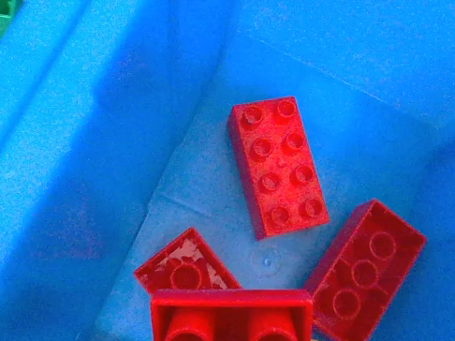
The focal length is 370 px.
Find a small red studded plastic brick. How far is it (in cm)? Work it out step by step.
Location: (279, 179)
Edge pixels: (260, 102), (293, 230)
Span in pixels = √((293 − 260)² + (230 − 102)²) = 132 px
True span ≈ 6.4 cm
Distance from the camera = focal length × true span / span in pixels = 370 × 6.4 / 132 = 17.9 cm
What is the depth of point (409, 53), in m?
0.169
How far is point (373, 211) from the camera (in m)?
0.175
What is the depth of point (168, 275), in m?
0.157
